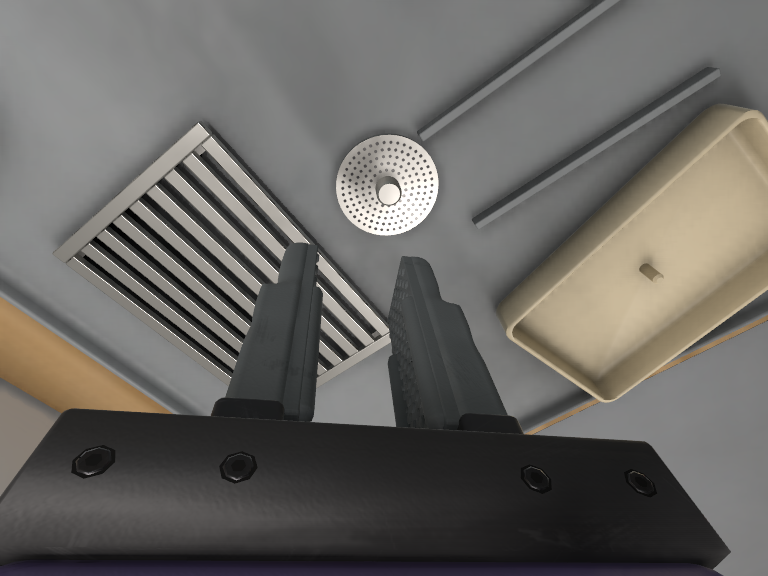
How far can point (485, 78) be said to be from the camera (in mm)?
189

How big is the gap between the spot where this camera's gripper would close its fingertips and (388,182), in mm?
66

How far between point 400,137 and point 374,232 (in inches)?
1.91

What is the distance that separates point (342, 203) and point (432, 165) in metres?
0.047

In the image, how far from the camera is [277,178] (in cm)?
20.4

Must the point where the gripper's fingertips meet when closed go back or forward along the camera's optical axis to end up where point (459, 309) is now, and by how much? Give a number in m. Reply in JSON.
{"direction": "back", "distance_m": 0.031}

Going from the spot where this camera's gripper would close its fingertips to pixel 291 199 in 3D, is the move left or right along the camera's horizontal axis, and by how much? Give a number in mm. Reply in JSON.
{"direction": "left", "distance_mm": 35}

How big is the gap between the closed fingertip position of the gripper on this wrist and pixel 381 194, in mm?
63

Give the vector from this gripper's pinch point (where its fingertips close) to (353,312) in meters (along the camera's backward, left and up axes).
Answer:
(-0.095, 0.007, -0.016)

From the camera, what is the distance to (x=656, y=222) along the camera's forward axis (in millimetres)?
229

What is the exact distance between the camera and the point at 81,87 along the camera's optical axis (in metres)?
0.178

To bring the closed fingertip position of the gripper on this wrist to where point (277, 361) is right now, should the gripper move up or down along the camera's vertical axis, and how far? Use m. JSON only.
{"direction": "down", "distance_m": 0.017}

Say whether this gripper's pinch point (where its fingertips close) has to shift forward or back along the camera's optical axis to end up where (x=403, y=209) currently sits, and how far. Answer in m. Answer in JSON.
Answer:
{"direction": "forward", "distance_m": 0.060}

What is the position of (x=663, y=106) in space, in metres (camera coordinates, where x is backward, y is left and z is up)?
(-0.193, -0.127, 0.083)

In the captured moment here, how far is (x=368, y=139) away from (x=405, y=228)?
0.158 ft

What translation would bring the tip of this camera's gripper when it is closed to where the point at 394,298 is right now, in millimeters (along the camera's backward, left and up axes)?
(1, -14, -5)

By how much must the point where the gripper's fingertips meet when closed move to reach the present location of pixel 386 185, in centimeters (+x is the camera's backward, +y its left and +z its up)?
(-4.4, -1.2, 4.6)

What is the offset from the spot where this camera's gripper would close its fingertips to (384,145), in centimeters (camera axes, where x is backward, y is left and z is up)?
(-4.3, -1.1, 6.5)

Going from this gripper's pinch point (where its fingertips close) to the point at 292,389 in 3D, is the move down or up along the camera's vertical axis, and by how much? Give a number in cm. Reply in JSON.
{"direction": "down", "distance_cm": 2.2}

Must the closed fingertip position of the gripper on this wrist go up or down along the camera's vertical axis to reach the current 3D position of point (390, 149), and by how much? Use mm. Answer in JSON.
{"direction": "up", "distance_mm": 63}
